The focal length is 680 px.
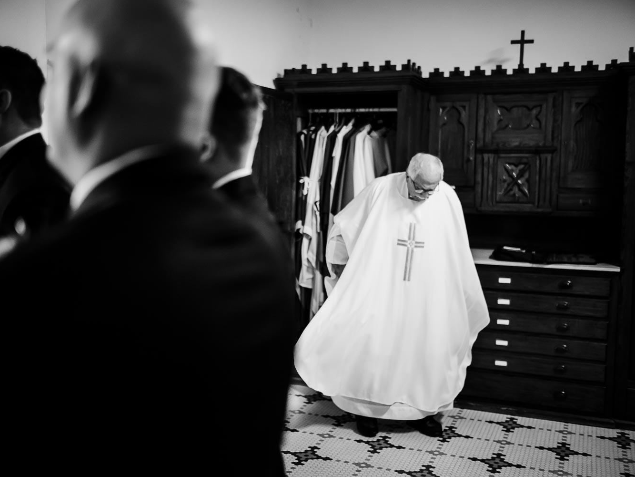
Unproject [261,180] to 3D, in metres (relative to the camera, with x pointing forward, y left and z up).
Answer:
(4.08, 0.34, 0.35)

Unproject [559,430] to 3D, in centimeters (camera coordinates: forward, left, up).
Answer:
(391, -138, -110)

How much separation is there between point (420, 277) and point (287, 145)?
129 centimetres

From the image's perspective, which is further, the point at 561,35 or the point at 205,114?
the point at 561,35

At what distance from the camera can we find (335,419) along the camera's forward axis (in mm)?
4001

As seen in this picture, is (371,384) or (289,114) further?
(289,114)

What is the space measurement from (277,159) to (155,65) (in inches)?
149

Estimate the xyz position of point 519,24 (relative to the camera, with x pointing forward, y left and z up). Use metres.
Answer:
(4.77, -1.40, 1.49)

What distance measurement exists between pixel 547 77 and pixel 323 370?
2244 mm

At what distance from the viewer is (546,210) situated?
14.0 feet

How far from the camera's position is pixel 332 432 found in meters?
3.79

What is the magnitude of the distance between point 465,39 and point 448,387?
2539 millimetres

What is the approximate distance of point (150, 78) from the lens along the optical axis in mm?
556

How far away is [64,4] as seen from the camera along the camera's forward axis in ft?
8.38

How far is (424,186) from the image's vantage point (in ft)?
11.9

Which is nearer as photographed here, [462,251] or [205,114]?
[205,114]

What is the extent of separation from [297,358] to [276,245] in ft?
10.1

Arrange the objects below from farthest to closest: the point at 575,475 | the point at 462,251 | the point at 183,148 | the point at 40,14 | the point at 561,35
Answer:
the point at 561,35
the point at 462,251
the point at 575,475
the point at 40,14
the point at 183,148

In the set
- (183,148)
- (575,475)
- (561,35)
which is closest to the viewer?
(183,148)

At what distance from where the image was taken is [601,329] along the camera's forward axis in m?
4.02

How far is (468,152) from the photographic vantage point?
14.5 ft

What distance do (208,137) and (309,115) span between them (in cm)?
338

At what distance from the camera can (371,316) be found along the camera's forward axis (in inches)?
147
